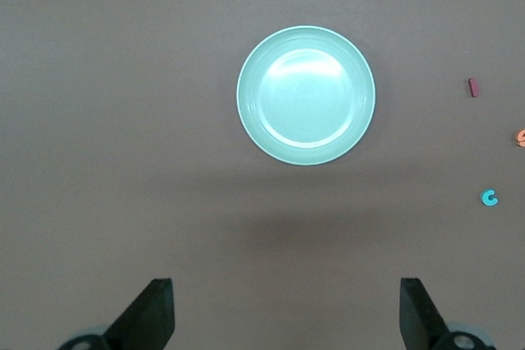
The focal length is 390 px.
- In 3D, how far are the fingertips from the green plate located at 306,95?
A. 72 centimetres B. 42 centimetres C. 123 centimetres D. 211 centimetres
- B
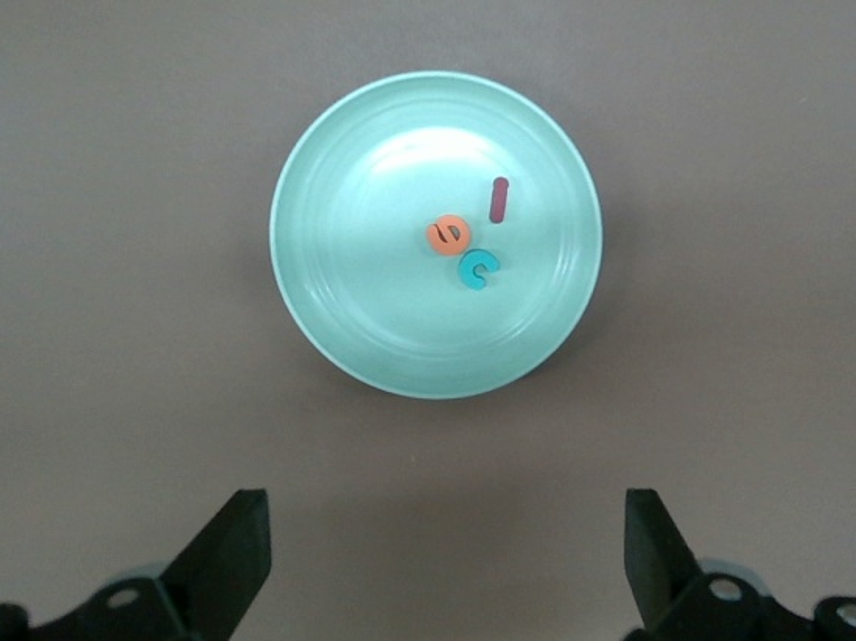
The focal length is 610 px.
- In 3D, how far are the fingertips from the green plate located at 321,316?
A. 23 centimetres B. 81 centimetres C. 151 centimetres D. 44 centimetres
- A
